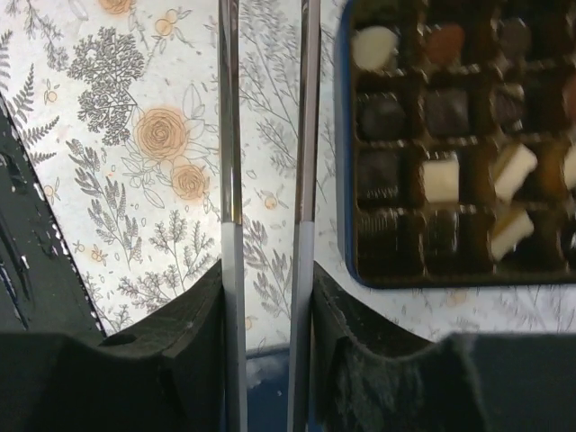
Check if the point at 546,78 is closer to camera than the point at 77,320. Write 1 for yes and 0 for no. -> 1
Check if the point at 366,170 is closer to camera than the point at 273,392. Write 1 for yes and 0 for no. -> 1
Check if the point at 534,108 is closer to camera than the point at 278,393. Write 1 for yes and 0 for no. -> 1
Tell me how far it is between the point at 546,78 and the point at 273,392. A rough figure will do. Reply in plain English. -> Just about 292 millimetres.
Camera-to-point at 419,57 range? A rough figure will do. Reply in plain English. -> I'd say 236 millimetres.
